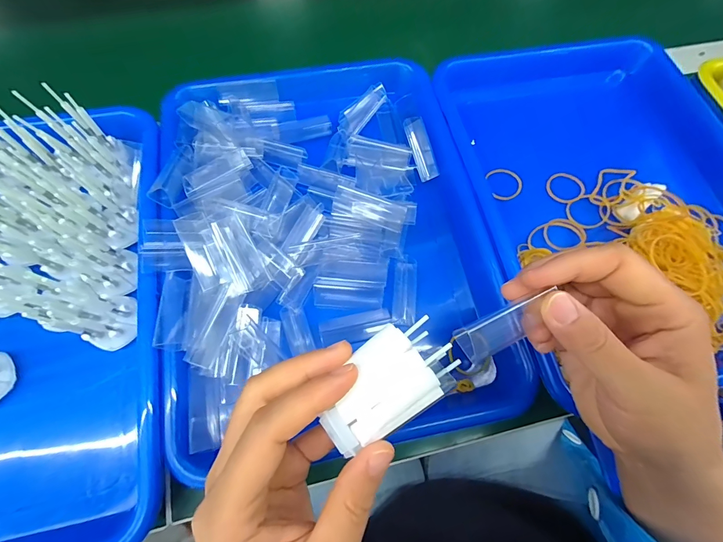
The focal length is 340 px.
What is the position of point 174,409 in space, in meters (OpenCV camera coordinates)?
(-0.120, 0.089, 0.221)

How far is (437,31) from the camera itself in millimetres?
1331

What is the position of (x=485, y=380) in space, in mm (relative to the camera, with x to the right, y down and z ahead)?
(90, 79, 248)

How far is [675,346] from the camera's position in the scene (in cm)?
15.5

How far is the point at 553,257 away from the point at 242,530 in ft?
0.583

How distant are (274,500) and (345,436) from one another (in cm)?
5.5

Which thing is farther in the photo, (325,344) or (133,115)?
(133,115)

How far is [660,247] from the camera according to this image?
10.26 inches

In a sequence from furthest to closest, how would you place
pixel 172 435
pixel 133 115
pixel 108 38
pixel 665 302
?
pixel 108 38, pixel 133 115, pixel 172 435, pixel 665 302

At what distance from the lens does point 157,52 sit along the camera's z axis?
56.7cm

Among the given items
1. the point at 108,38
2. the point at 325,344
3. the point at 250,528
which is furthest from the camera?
the point at 108,38

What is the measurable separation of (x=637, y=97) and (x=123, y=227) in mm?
503

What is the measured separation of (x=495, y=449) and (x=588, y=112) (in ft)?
1.256

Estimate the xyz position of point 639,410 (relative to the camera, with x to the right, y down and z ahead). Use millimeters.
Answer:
(122, 61, 151)

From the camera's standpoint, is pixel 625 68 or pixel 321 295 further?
pixel 625 68

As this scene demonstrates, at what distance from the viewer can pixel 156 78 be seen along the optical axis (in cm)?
56.9

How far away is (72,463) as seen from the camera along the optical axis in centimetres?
22.3

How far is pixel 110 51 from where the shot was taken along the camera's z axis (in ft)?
1.651

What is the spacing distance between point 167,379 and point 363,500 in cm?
15.4

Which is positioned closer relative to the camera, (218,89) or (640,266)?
(640,266)

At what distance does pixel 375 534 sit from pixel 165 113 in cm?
40.1

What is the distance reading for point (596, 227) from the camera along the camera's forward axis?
0.968ft

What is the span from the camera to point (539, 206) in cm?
30.8
